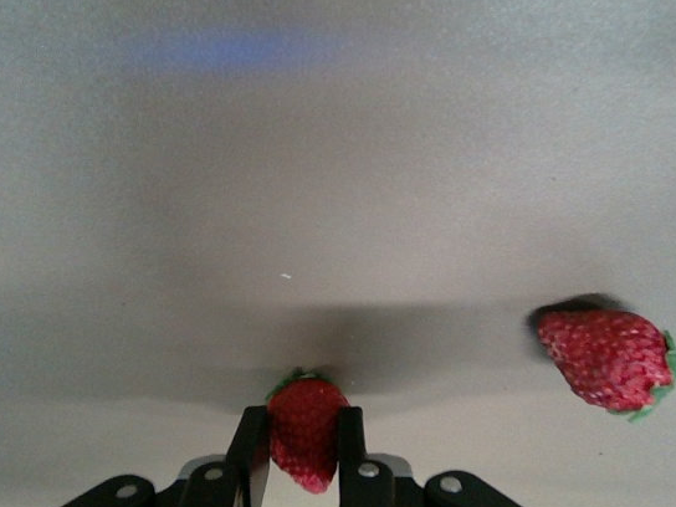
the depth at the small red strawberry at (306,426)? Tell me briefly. Roughly 0.148 metres.
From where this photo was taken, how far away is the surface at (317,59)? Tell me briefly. I'd say 0.110 metres.
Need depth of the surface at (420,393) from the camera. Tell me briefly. It's about 0.173 metres away.
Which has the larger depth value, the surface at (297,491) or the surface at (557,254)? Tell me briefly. I'd go with the surface at (297,491).
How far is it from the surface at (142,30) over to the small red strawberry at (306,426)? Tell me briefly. roughly 0.116 metres
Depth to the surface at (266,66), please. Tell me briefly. Roughly 0.111 metres from the viewpoint.
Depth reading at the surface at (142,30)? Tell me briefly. Around 0.107 metres.
